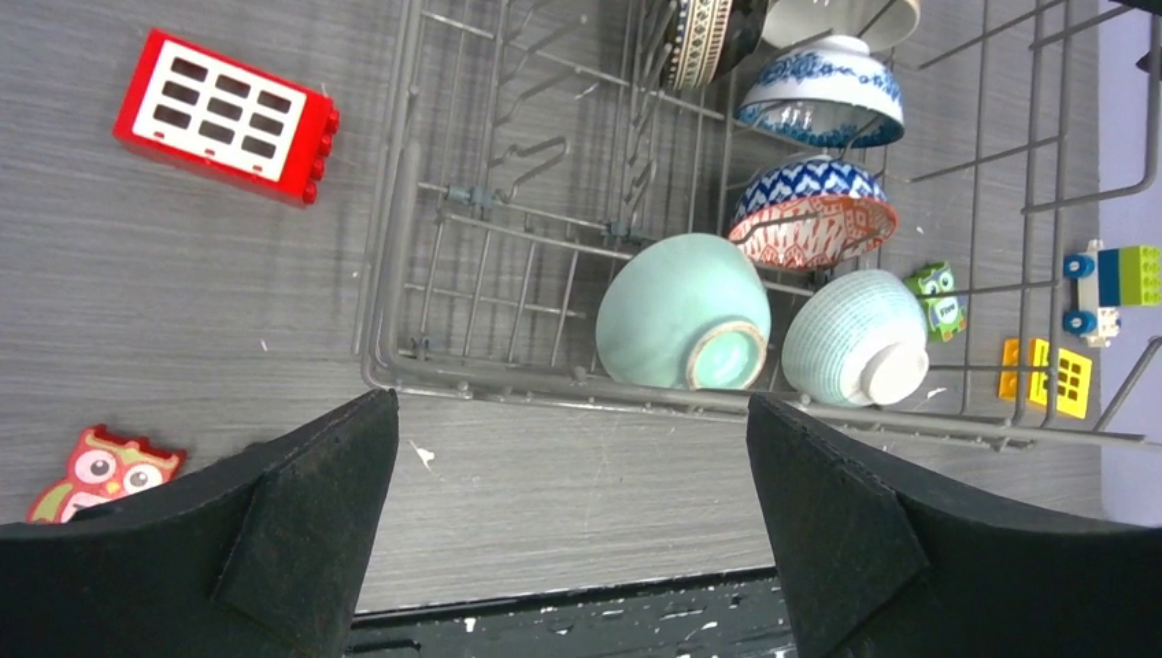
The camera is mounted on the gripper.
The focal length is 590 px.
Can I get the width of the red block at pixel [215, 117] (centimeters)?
6.6 cm
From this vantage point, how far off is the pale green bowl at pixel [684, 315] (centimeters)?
34.3 cm
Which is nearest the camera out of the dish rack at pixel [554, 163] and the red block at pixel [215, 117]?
The red block
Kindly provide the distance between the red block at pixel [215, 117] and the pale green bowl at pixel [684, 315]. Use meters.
0.285 m
